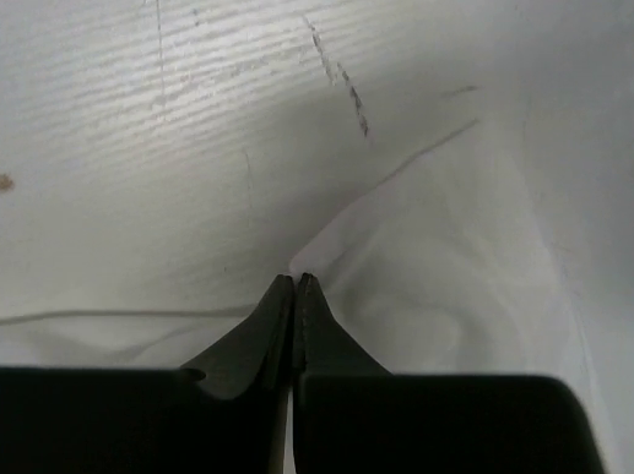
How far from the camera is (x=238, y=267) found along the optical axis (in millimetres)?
157

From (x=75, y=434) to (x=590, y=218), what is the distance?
0.551 ft

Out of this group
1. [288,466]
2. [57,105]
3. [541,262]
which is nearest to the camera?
[288,466]

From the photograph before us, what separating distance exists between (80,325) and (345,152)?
4.08 inches

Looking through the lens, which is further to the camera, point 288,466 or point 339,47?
point 339,47

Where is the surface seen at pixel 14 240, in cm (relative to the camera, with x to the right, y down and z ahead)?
(-9.5, 0.1, 15.0)

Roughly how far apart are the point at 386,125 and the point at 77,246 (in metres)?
0.10

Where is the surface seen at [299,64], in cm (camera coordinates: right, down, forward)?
(-0.5, -5.1, 14.2)

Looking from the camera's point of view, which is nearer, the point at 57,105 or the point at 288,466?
the point at 288,466

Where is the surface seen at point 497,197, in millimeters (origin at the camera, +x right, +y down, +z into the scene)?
(59, -13, 155)

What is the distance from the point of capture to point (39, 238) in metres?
0.15

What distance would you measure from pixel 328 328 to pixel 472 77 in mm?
94

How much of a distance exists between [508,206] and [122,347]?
0.448 feet

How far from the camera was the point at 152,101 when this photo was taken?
0.14 metres

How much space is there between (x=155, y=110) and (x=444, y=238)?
99mm

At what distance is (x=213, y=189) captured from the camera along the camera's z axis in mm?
150

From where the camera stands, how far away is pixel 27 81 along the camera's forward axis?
0.14 meters

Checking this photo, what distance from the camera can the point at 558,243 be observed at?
0.16 meters

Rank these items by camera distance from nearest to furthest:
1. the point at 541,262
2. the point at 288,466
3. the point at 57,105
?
the point at 288,466
the point at 57,105
the point at 541,262

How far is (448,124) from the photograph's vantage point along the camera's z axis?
148 millimetres

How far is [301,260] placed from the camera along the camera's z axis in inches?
6.18

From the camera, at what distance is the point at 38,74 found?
0.14 m

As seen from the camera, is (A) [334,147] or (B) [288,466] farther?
(A) [334,147]
